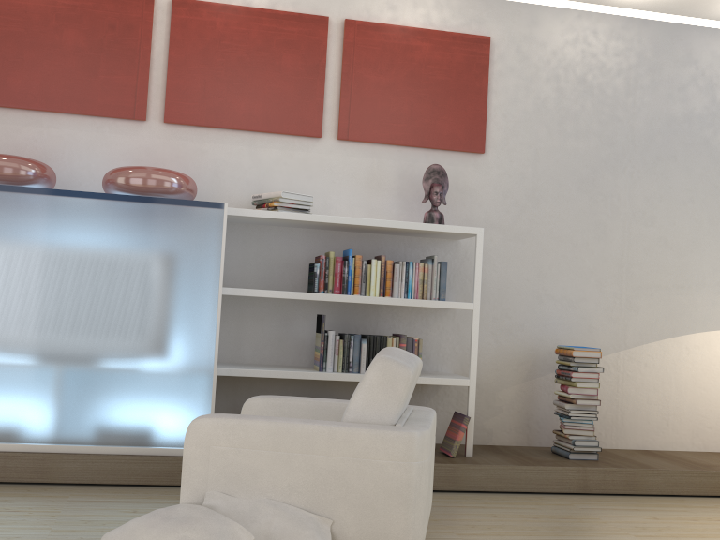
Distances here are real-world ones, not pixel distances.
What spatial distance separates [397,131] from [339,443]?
9.47 ft

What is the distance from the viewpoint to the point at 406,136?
18.0 ft

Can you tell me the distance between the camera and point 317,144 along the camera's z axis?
5.39m

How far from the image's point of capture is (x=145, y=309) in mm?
4464

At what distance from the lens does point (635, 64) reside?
19.4ft

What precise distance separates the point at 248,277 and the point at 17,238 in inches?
57.5

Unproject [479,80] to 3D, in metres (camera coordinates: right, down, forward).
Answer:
(0.80, -1.27, 5.61)

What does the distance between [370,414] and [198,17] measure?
314 cm

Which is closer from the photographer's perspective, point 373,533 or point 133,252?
point 373,533

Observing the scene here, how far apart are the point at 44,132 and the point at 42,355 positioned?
149 cm

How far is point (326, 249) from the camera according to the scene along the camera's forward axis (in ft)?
17.7

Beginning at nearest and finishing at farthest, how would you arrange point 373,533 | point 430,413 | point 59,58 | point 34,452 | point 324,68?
point 373,533, point 430,413, point 34,452, point 59,58, point 324,68

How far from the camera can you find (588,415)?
5254 millimetres

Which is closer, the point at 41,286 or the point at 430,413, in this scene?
the point at 430,413

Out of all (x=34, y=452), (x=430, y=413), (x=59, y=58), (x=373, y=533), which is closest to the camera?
(x=373, y=533)

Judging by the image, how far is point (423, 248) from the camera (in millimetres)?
5521

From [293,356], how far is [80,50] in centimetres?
232

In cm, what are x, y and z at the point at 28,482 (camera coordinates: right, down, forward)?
(-172, 110, 427)

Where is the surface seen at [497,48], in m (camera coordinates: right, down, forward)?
(0.93, -1.51, 5.69)

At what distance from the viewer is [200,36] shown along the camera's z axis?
5217 mm

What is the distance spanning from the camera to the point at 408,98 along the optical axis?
5.50 m

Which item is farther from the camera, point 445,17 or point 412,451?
point 445,17

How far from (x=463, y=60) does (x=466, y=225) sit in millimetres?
1105
